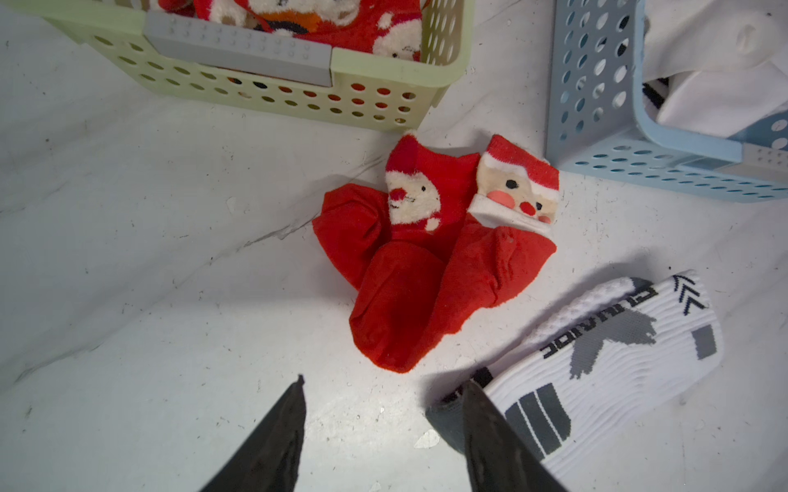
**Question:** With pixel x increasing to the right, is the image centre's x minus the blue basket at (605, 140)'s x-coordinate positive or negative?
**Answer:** negative

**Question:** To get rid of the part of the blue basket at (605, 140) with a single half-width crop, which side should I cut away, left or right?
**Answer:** right

